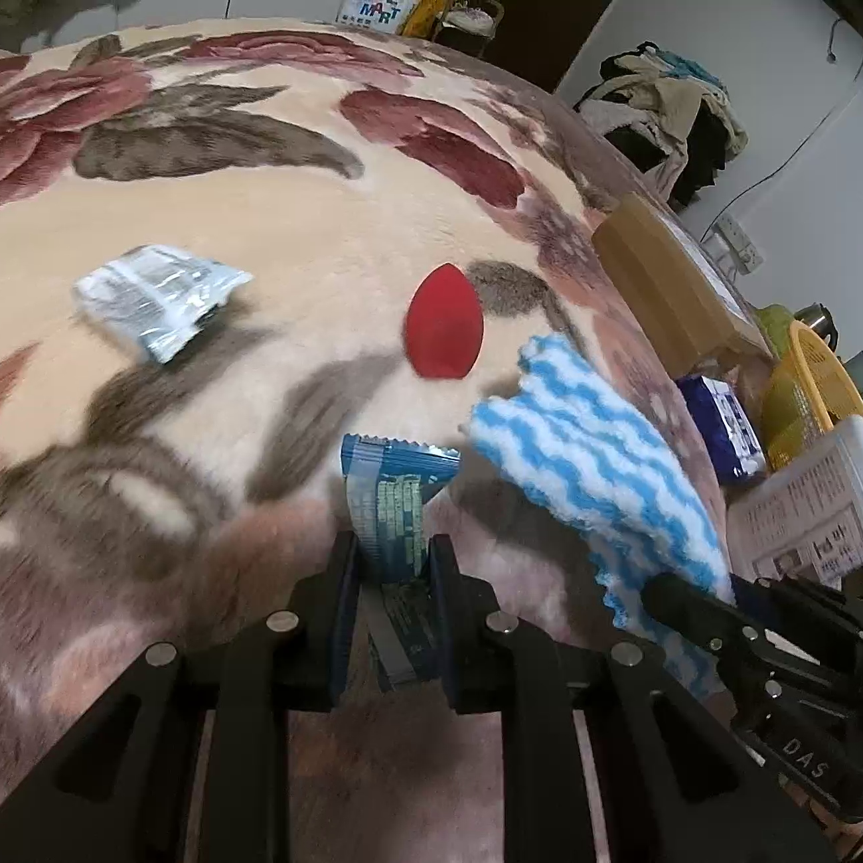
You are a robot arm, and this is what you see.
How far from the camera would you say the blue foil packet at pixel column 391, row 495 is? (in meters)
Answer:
Approximately 0.114 meters.
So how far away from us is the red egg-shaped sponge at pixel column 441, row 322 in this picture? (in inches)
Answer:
Estimated at 7.4 inches.
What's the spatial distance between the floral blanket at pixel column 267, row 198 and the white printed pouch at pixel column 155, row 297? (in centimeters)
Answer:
My estimate is 12.6 centimeters.
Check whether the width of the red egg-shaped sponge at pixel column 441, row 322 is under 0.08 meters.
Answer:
yes
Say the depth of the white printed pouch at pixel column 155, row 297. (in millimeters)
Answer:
I'd estimate 136 millimeters.
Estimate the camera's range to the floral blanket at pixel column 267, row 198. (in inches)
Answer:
8.5 inches.
